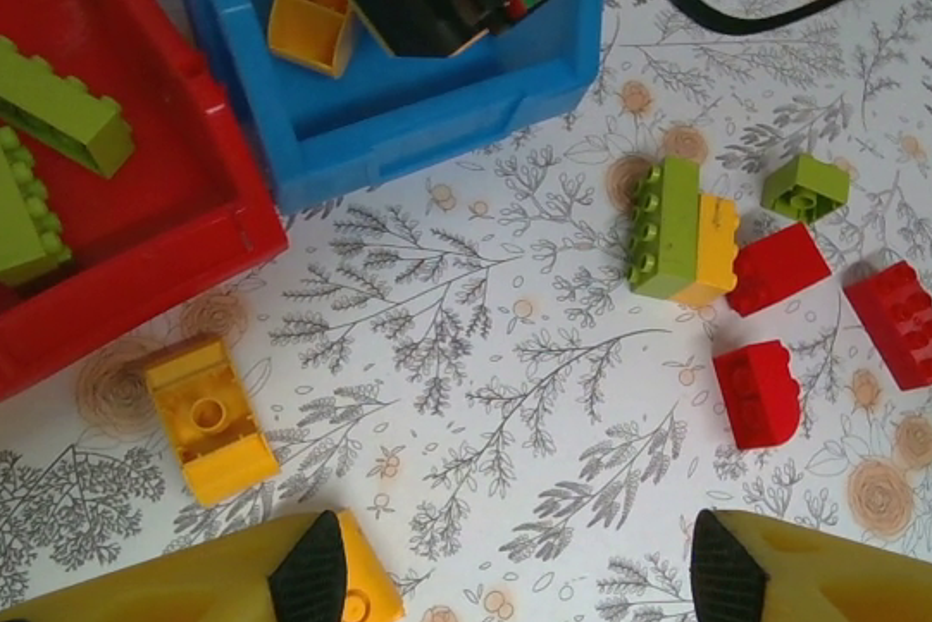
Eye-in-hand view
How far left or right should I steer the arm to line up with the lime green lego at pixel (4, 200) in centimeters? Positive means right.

-19.0

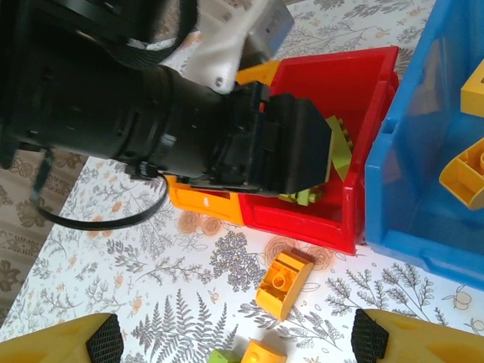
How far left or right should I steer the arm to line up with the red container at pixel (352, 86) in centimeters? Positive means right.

12.3

